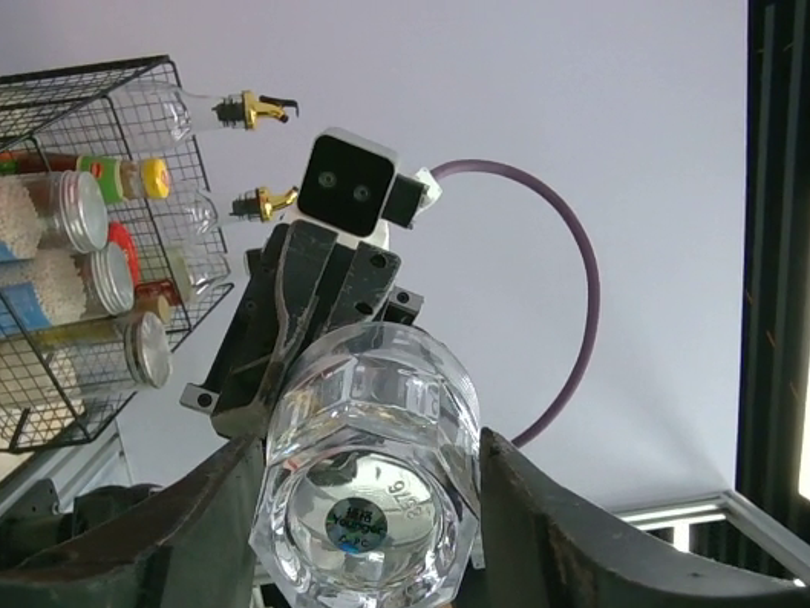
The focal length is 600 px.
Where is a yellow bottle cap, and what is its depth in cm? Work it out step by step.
Position in the image: (155, 175)
Opposite edges: (155, 158), (155, 198)
Size in the image = 198 - 158 = 40 px
Actual size ~ 3.2 cm
Depth = focal length * actual size / size in the image = 600 * 3.2 / 40 = 48.0 cm
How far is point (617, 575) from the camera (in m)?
0.06
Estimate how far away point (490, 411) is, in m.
0.89
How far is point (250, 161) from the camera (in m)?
0.78
